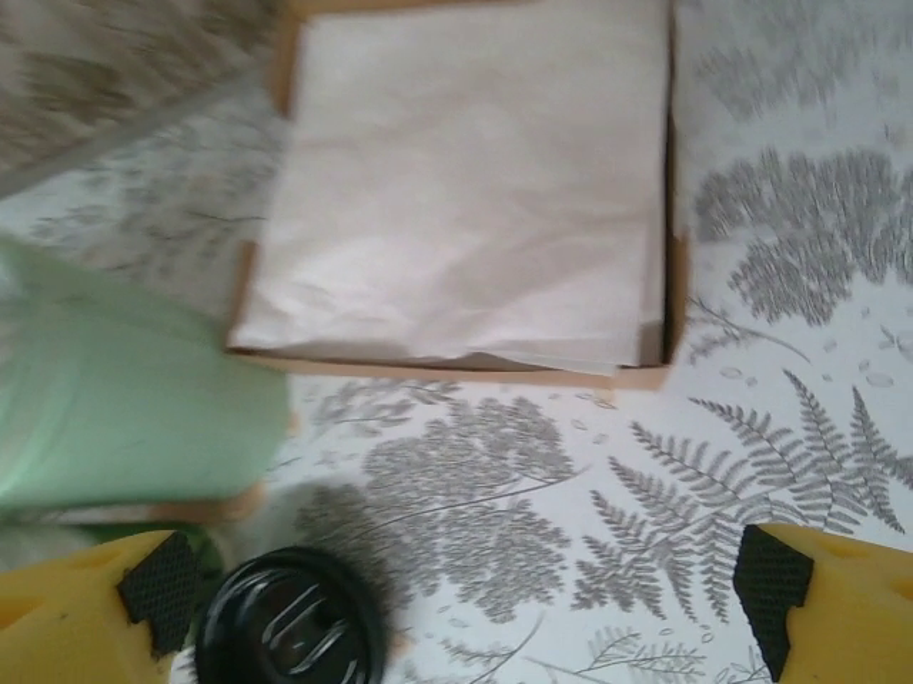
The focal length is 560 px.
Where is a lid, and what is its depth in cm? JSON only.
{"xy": [293, 619], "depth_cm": 26.9}
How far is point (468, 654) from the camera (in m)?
0.265
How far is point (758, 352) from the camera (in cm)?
25.9
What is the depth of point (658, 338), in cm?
23.1
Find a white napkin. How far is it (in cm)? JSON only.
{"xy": [467, 207], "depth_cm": 26.6}
